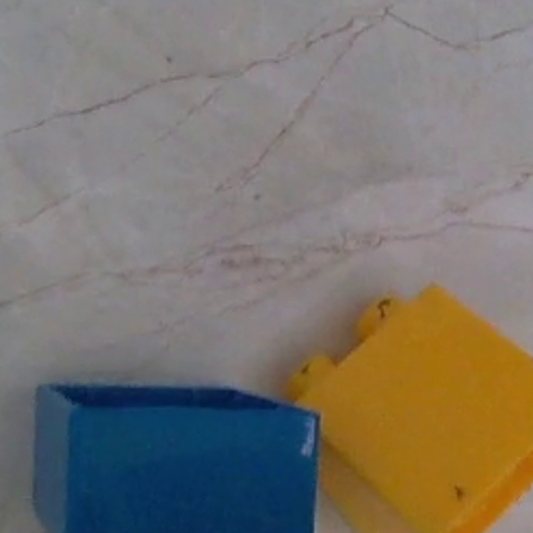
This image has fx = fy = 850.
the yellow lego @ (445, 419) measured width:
4 centimetres
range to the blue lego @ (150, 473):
10 centimetres
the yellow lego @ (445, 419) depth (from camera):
12 centimetres
